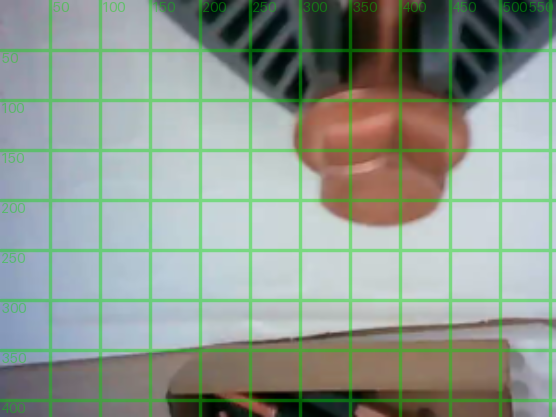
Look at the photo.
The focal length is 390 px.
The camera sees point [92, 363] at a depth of 28.6 cm.
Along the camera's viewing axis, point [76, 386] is 28.1 cm out.
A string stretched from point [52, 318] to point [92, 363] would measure 4.3 cm.
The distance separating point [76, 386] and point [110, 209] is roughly 12.7 cm.
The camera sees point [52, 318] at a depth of 28.4 cm.
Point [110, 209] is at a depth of 28.2 cm.
